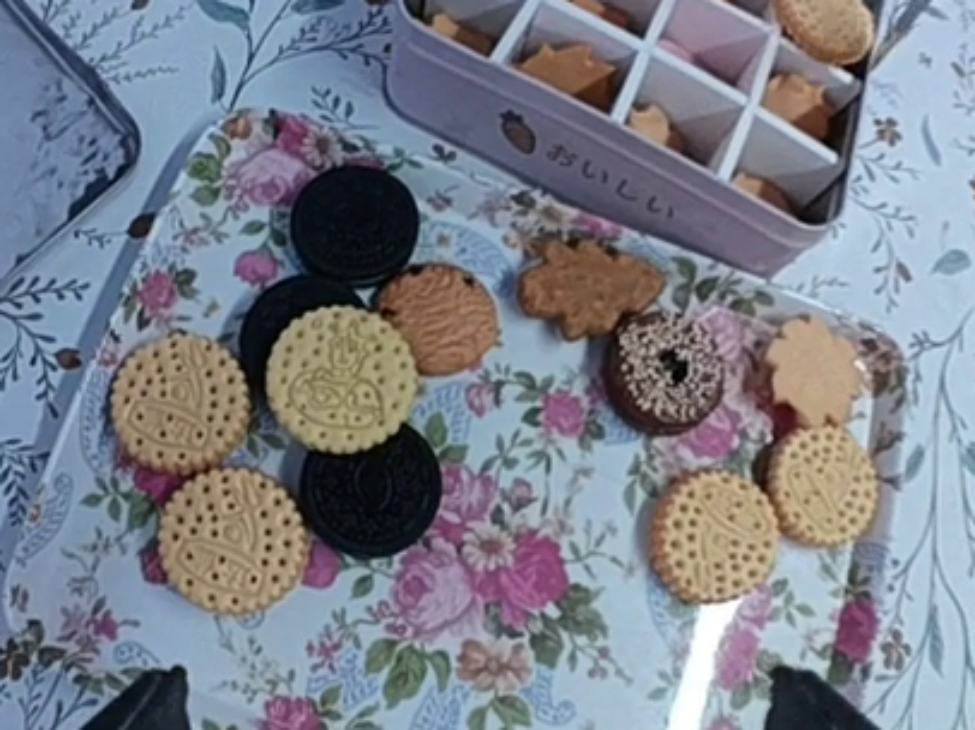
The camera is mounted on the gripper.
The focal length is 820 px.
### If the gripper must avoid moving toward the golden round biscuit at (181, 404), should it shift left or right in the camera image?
right

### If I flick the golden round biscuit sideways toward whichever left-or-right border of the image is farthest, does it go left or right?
right

